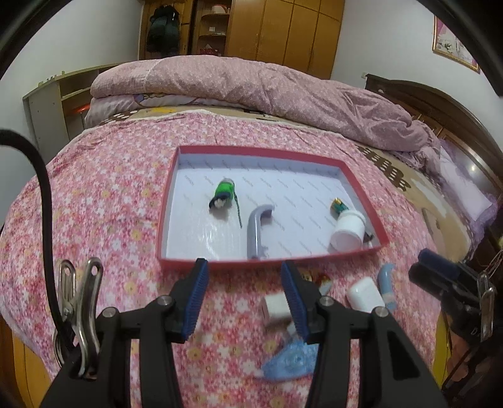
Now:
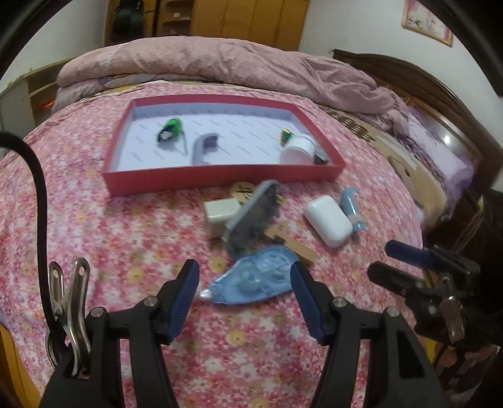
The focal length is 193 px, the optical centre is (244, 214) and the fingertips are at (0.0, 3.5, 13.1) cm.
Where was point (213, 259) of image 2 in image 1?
[266, 342]
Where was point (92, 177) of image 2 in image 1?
[138, 239]
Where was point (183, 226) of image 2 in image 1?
[240, 311]
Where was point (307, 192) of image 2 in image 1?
[351, 271]
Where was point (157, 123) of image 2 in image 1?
[206, 179]
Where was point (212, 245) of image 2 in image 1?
[266, 330]
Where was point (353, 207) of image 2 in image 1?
[389, 284]
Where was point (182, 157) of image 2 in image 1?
[236, 231]
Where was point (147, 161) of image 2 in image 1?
[200, 232]
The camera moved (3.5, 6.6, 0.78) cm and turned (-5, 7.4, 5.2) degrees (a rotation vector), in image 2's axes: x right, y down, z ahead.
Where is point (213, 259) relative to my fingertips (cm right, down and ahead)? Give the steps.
Same point in image 1: (266, 342)
Lens distortion: too large to triangulate
Estimated depth ≈ 15.0 cm
Right of the camera = (x - centre x) · depth / focal length = (213 - 244) · 15.0 / 193 = -2.4 cm
Down from the camera = (y - centre y) · depth / focal length = (259 - 214) · 15.0 / 193 = 3.5 cm
Offset = (right, down, depth) - fingertips = (-2.4, 3.5, 15.0) - (0.0, 3.5, 13.1) = (-2.4, 0.0, 1.9) cm
Would closing now pinch that exact spot? no
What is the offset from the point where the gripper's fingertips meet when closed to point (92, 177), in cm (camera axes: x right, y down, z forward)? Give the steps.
Same point in image 1: (138, 239)
Lens distortion: too large to triangulate
Estimated depth ≈ 16.5 cm
Right of the camera ≈ -17.1 cm
Down from the camera ≈ -4.2 cm
Offset = (right, down, depth) - fingertips = (-17.1, -4.2, 16.5) - (0.0, 3.5, 13.1) = (-17.1, -7.7, 3.4) cm
Would closing now pinch that exact spot? no
